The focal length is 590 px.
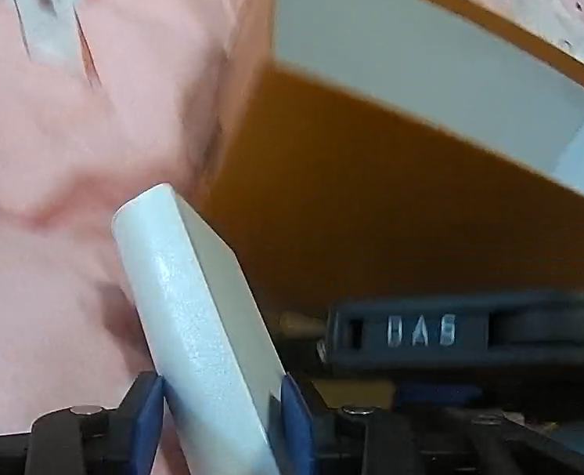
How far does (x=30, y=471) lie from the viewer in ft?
0.242

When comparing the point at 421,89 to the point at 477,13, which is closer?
the point at 477,13

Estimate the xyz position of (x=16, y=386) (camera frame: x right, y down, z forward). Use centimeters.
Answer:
(-7.4, 4.1, 14.3)

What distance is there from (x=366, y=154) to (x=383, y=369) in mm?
90

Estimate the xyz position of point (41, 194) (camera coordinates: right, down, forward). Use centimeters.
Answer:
(-12.0, -2.1, 26.3)

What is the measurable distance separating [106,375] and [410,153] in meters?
0.139

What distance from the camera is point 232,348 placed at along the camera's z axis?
0.137 meters

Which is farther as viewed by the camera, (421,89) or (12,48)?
(421,89)

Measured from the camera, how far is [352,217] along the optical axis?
0.821 ft

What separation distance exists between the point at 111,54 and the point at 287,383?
279mm

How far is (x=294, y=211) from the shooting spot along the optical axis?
0.249 m

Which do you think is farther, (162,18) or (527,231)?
(162,18)

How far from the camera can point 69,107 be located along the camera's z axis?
30.4cm

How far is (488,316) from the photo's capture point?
0.161 m

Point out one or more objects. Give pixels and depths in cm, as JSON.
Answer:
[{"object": "large orange box", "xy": [414, 193], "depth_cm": 23.9}, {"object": "flat white box", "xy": [203, 342], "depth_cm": 13.7}]

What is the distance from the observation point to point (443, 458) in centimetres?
8.9

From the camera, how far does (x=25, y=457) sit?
0.270ft

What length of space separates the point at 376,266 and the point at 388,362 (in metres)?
0.107
